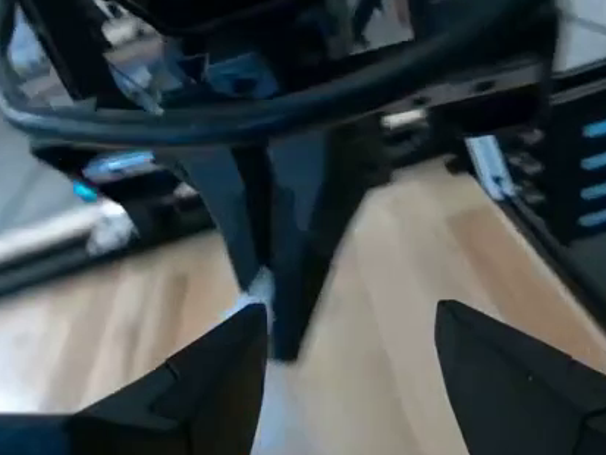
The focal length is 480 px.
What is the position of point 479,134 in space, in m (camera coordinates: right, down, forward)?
(0.066, -0.035, 0.177)

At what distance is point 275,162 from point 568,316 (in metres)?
0.285

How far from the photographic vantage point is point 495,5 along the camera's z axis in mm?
126

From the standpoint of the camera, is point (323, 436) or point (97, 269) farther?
point (97, 269)

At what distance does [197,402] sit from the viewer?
0.199 feet

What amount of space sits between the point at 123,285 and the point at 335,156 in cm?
45.8

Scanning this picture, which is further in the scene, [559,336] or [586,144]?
[586,144]

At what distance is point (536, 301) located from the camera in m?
0.352

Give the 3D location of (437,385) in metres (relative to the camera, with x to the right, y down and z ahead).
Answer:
(0.093, 0.109, 0.323)

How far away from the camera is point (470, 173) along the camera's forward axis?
507mm

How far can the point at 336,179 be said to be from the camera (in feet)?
0.494

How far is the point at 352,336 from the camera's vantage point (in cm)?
38.1

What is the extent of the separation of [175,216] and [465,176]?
0.340m

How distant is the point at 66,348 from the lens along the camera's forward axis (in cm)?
48.2

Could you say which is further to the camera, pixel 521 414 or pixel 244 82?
pixel 244 82

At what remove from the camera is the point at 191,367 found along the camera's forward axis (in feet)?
0.229

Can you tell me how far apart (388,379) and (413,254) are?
13.4 cm

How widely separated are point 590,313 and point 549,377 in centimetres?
31.5

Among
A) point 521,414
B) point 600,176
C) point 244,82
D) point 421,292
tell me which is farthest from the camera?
point 600,176

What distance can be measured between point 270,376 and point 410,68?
305mm

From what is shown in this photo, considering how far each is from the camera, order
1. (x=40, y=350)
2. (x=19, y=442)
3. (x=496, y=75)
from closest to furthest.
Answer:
(x=19, y=442), (x=496, y=75), (x=40, y=350)

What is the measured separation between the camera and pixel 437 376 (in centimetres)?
32.9

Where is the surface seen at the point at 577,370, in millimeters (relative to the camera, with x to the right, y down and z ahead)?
(40, 21, 68)
